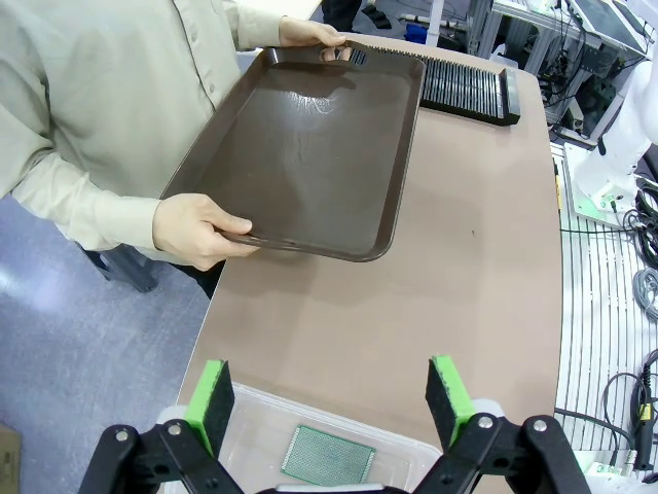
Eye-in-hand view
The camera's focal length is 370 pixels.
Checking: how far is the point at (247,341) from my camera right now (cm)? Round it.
56cm, roughly.

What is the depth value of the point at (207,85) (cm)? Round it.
51cm, roughly.

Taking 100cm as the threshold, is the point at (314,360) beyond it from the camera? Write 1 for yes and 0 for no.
0

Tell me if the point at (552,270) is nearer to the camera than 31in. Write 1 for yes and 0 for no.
1

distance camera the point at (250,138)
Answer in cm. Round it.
It's about 53cm away.

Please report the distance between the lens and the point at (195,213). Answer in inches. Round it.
It's roughly 15in from the lens.

